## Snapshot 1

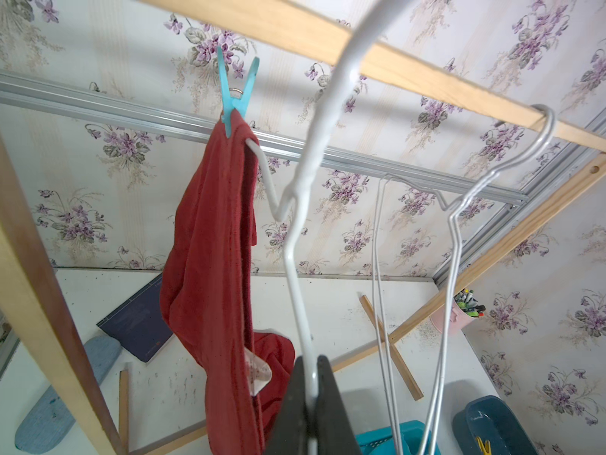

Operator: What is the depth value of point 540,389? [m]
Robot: 0.683 m.
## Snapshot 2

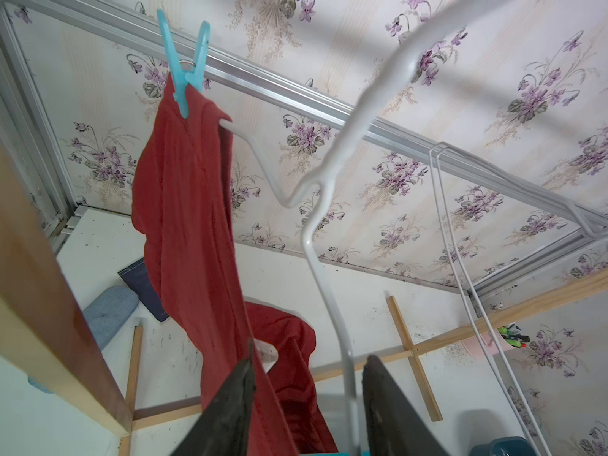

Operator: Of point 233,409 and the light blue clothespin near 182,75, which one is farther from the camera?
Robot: The light blue clothespin near 182,75 is the farther one.
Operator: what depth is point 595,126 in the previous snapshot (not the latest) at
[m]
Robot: Roughly 0.595 m from the viewpoint.
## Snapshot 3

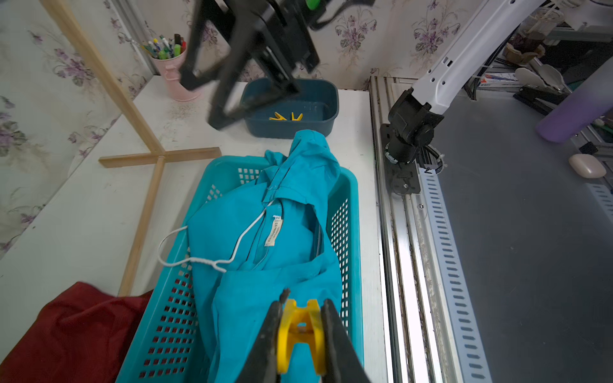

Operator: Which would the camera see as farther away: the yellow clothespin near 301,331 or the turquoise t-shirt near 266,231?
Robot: Looks like the turquoise t-shirt.
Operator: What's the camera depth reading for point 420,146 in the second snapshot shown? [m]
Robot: 0.429 m or so.
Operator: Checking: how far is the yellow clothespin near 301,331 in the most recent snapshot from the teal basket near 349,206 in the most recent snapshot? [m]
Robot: I'd say 0.277 m.
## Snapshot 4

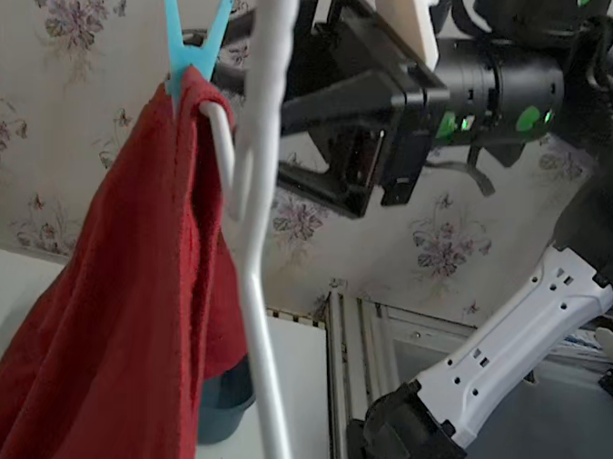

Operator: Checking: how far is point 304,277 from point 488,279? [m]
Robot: ~0.274 m
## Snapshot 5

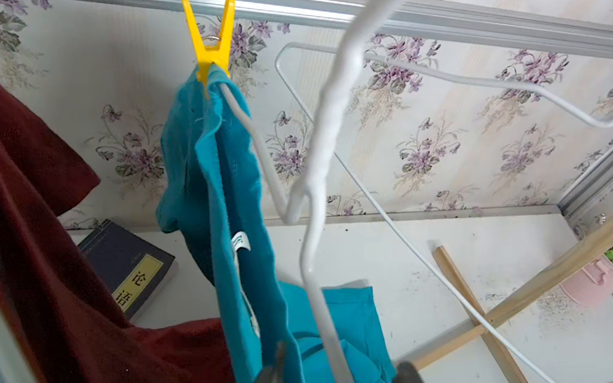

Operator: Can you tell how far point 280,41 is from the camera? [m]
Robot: 0.469 m from the camera.
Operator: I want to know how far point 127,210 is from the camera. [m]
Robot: Estimated at 0.632 m.
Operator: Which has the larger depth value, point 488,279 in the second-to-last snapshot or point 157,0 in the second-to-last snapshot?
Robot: It's point 488,279 in the second-to-last snapshot.
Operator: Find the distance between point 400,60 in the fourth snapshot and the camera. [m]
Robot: Its depth is about 0.274 m.
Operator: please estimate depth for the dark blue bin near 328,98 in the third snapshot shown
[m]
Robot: Somewhere near 0.595 m.
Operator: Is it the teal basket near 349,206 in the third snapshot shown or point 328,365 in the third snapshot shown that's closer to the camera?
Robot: Point 328,365 in the third snapshot shown is the nearer one.
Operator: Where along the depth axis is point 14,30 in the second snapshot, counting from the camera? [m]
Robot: Estimated at 0.341 m.
